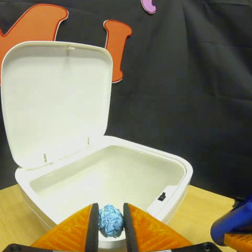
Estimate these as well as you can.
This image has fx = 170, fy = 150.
Can you tell how far point <151, 251> is from the camera? Report lengths in inches. Number only.
=> 2.5
Can you tell me whether point <149, 241> or the blue crumpled paper near <110, 221> is closer to the camera?
=> point <149, 241>
In this image, is point <126, 28> over 19 inches away from the camera? (yes/no)
=> Yes.
